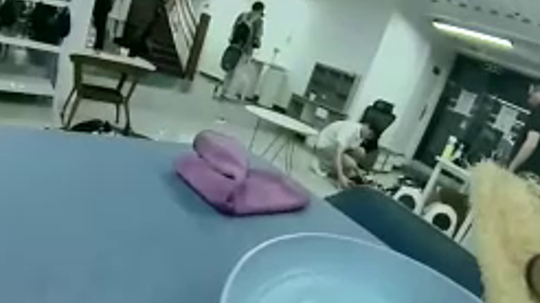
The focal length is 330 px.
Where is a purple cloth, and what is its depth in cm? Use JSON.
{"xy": [218, 172], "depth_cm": 33.8}
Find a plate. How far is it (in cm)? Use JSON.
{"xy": [310, 297], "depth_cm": 23.1}
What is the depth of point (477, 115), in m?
4.285
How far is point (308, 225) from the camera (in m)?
0.360
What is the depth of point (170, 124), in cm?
340.9
